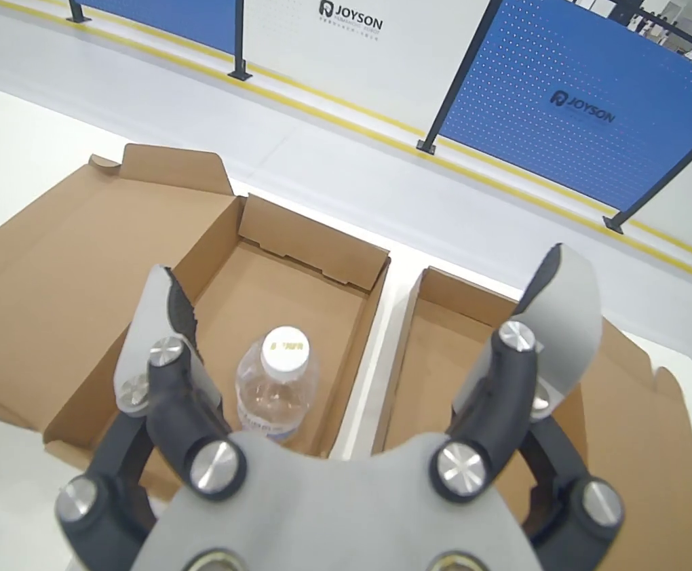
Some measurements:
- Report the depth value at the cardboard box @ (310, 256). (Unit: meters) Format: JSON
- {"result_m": 0.443}
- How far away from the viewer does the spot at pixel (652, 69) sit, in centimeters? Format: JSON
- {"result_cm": 126.3}
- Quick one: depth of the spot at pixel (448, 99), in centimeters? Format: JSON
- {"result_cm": 171.5}
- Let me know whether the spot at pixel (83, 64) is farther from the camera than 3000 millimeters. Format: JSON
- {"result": false}
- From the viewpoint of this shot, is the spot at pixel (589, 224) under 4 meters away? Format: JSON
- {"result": true}
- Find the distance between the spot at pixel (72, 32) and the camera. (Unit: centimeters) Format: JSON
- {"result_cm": 206.3}
